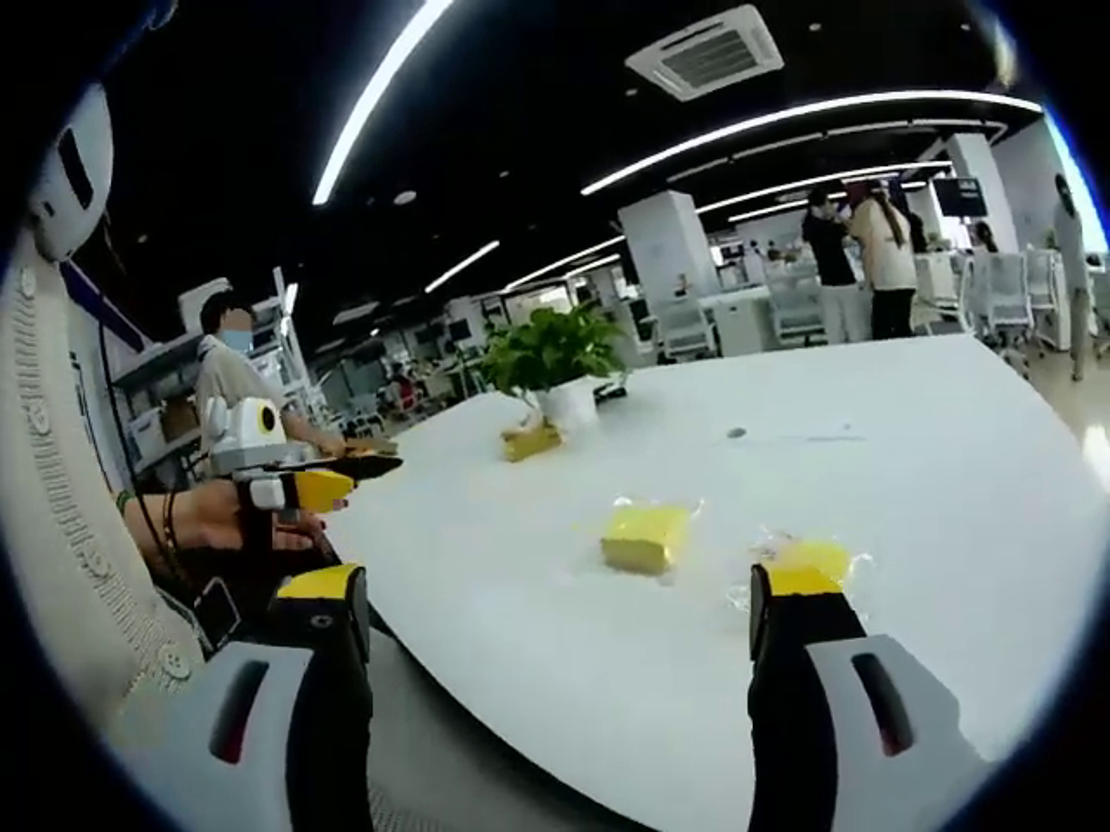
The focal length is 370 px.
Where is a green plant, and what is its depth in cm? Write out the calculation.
Pixel: (557, 347)
Edge pixels: (486, 357), (610, 340)
Apparent span = √((610 − 486)² + (357 − 340)²) = 125 px
Actual span ≈ 32.4 cm
Distance = focal length × actual span / apparent span = 370 × 32.4 / 125 = 95.9 cm
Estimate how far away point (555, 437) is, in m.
0.895
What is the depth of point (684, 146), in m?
3.102
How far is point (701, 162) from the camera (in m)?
4.169
